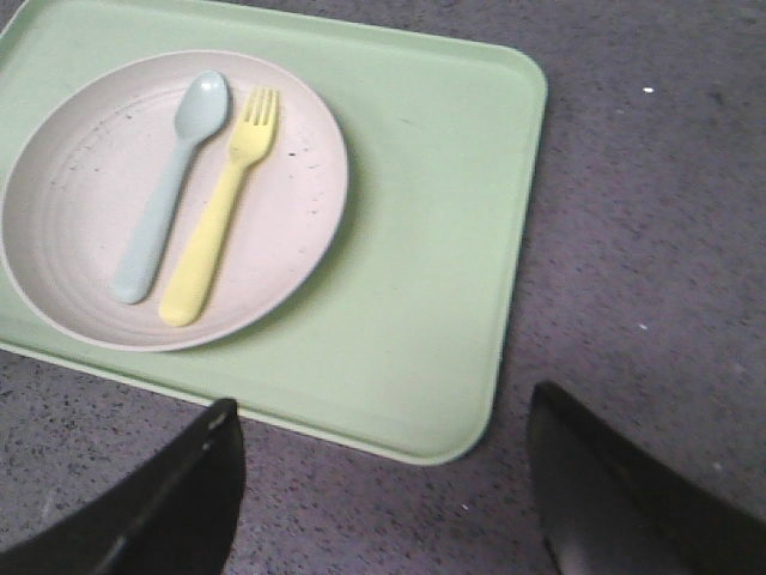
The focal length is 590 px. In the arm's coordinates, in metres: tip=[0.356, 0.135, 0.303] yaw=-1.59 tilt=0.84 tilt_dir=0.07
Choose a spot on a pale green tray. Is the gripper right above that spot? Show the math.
Pale green tray: pixel (378, 358)
Where the gripper would land: (432, 519)
Offset right in the picture ≈ -0.025 m
Offset up in the picture ≈ 0.079 m
Picture right, in the arm's axes = (cos(yaw), sin(yaw)) = (cos(-1.59), sin(-1.59)) = (-0.019, -1.000)
Picture up, in the arm's axes = (-sin(yaw), cos(yaw)) = (1.000, -0.019)
Move = offset right × picture right + offset up × picture up = -0.025 × (-0.019, -1.000) + 0.079 × (1.000, -0.019) = (0.079, 0.023) m
Target = tip + move = (0.356, 0.135) + (0.079, 0.023) = (0.435, 0.158) m
Distance to move = √(0.079² + 0.023²) = 0.082 m
Lined up (within 0.02 m)? 0.082 ≥ 0.02, so no
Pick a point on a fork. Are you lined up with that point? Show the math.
Fork: pixel (184, 298)
Where the gripper would land: (432, 519)
Offset right in the picture ≈ -0.129 m
Offset up in the picture ≈ 0.112 m
Picture right, in the arm's axes = (cos(yaw), sin(yaw)) = (cos(-1.59), sin(-1.59)) = (-0.019, -1.000)
Picture up, in the arm's axes = (-sin(yaw), cos(yaw)) = (1.000, -0.019)
Move = offset right × picture right + offset up × picture up = -0.129 × (-0.019, -1.000) + 0.112 × (1.000, -0.019) = (0.114, 0.127) m
Target = tip + move = (0.356, 0.135) + (0.114, 0.127) = (0.470, 0.262) m
Distance to move = √(0.114² + 0.127²) = 0.171 m
Lined up (within 0.02 m)? 0.171 ≥ 0.02, so no
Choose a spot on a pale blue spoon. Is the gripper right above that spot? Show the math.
Pale blue spoon: pixel (204, 108)
Where the gripper would land: (432, 519)
Offset right in the picture ≈ -0.132 m
Offset up in the picture ≈ 0.242 m
Picture right, in the arm's axes = (cos(yaw), sin(yaw)) = (cos(-1.59), sin(-1.59)) = (-0.019, -1.000)
Picture up, in the arm's axes = (-sin(yaw), cos(yaw)) = (1.000, -0.019)
Move = offset right × picture right + offset up × picture up = -0.132 × (-0.019, -1.000) + 0.242 × (1.000, -0.019) = (0.245, 0.127) m
Target = tip + move = (0.356, 0.135) + (0.245, 0.127) = (0.601, 0.262) m
Distance to move = √(0.245² + 0.127²) = 0.276 m
Lined up (within 0.02 m)? 0.276 ≥ 0.02, so no
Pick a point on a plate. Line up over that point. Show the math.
Plate: pixel (80, 182)
Where the gripper would land: (432, 519)
Offset right in the picture ≈ -0.205 m
Offset up in the picture ≈ 0.193 m
Picture right, in the arm's axes = (cos(yaw), sin(yaw)) = (cos(-1.59), sin(-1.59)) = (-0.019, -1.000)
Picture up, in the arm's axes = (-sin(yaw), cos(yaw)) = (1.000, -0.019)
Move = offset right × picture right + offset up × picture up = -0.205 × (-0.019, -1.000) + 0.193 × (1.000, -0.019) = (0.197, 0.201) m
Target = tip + move = (0.356, 0.135) + (0.197, 0.201) = (0.553, 0.336) m
Distance to move = √(0.197² + 0.201²) = 0.281 m
Lined up already (within 0.02 m)? 0.281 ≥ 0.02, so no
